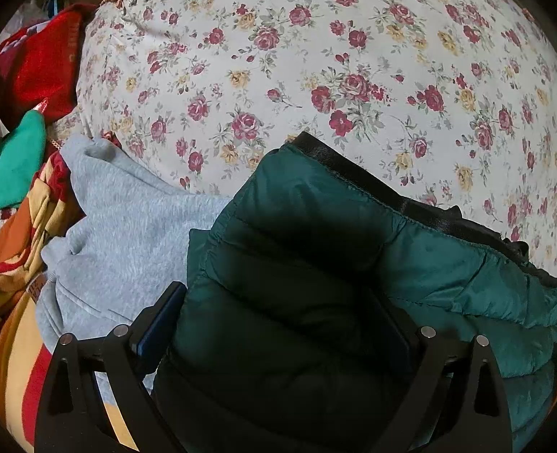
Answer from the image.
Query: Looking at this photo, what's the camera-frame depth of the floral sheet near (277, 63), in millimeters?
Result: 183 mm
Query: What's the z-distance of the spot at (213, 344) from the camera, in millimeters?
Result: 84 mm
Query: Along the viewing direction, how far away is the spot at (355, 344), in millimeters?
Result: 96 mm
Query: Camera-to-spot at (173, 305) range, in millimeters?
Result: 92 mm
